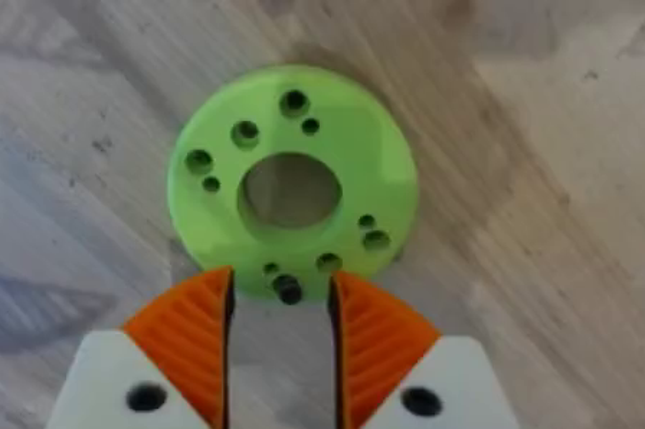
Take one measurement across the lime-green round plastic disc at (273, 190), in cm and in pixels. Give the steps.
Real size ≈ 9.0 cm
Edge pixels: (179, 234), (400, 133)
Size in pixels = √((400 - 179)² + (234 - 133)²) = 243 px
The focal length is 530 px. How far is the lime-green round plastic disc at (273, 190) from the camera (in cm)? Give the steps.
Depth = focal length × real size / size in pixels = 530 × 9.0 / 243 = 19.6 cm
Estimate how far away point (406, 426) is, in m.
0.130
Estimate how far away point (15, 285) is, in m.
0.238
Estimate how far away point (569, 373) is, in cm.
23.5
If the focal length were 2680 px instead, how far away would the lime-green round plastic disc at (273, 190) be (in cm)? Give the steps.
Depth = focal length × real size / size in pixels = 2680 × 9.0 / 243 = 99.3 cm
